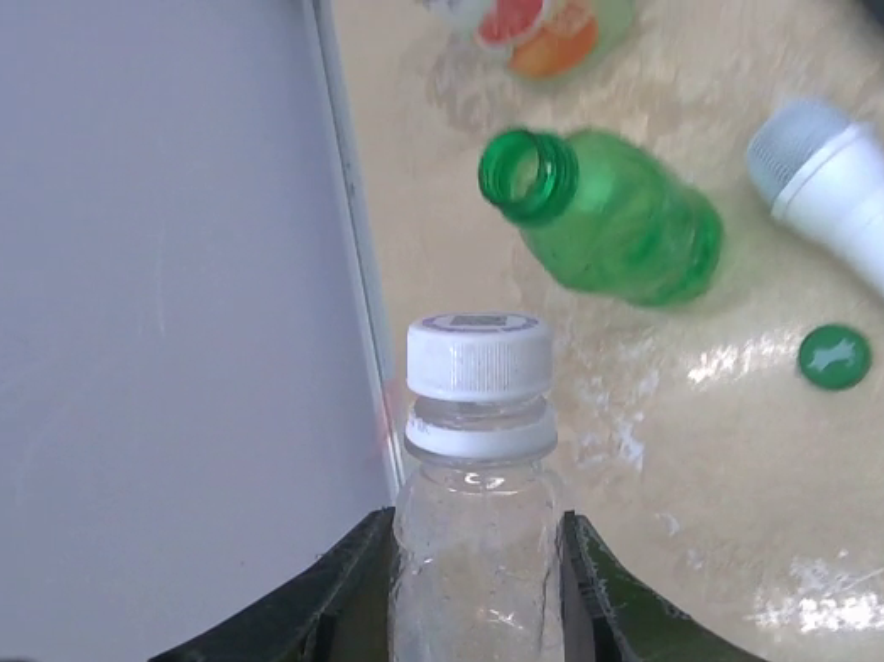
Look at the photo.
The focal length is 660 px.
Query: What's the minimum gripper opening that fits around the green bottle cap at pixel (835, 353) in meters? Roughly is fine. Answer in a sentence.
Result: I'd say 0.03 m.
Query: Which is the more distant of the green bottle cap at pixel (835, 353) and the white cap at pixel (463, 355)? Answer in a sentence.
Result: The farther one is the green bottle cap.
